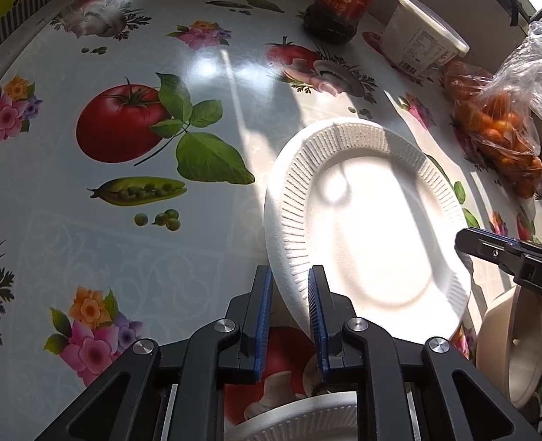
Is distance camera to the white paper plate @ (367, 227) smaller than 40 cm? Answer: Yep
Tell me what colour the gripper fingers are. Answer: The gripper fingers are black.
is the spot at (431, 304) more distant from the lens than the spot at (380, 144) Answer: Nope
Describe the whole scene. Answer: A table is covered with a glossy cloth printed with flowers, vegetables and leaves. A white round dish sits tilted near the middle, with black gripper fingers reaching in from the bottom. Other white items and a clear bag of small orange things are around the edges.
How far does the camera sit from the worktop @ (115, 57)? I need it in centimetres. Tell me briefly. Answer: 16 cm, roughly.
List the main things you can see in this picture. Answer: There is a white round dish, part of another white dish, white containers, a clear plastic bag of small orange items, a patterned tablecloth and black gripper fingers.
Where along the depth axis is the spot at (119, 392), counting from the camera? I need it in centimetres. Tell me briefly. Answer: I'd estimate 5 cm.
